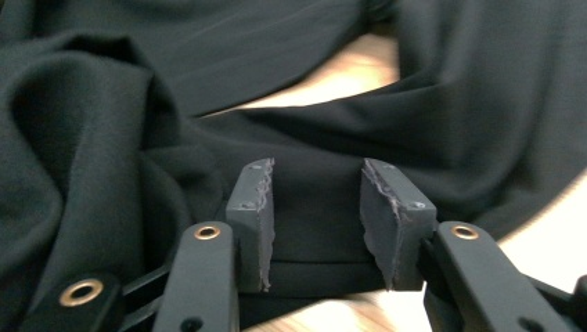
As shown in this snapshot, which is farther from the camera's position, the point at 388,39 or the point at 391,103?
the point at 388,39

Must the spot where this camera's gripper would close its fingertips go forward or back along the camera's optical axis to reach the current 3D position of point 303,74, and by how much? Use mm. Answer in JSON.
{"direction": "forward", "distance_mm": 56}

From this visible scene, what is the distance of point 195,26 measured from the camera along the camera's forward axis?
0.647ft

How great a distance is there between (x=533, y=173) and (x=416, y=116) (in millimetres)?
46

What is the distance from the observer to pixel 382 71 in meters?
0.166

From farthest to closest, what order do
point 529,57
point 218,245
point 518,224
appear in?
point 529,57, point 518,224, point 218,245

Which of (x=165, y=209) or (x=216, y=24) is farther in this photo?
(x=216, y=24)

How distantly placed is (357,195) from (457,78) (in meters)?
0.062

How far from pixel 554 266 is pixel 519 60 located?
0.092 m

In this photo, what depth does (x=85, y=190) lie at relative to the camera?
0.267 ft

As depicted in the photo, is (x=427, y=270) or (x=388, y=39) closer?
(x=427, y=270)

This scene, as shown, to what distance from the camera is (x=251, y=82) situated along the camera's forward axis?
16.8cm

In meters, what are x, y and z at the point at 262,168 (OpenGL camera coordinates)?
(-0.010, -0.001, -0.096)

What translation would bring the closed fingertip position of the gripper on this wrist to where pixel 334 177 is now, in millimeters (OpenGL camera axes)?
(7, 2, -3)

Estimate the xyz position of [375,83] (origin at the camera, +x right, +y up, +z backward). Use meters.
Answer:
(0.045, 0.044, -0.162)

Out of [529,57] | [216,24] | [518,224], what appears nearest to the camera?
[518,224]

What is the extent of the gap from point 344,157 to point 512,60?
8.9 cm

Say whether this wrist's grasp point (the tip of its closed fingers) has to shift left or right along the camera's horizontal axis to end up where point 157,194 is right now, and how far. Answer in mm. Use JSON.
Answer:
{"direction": "left", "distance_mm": 55}

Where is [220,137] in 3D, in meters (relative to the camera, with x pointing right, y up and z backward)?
(-0.033, 0.013, -0.136)

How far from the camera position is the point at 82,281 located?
5.7 centimetres

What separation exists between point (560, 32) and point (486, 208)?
0.119m

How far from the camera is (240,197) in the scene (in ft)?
0.258

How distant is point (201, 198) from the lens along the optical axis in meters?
0.114

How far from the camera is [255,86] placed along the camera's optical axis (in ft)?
0.546

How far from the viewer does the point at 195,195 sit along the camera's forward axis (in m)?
0.115

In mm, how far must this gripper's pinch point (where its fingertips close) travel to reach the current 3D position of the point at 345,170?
13

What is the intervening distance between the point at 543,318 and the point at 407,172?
2.99 inches
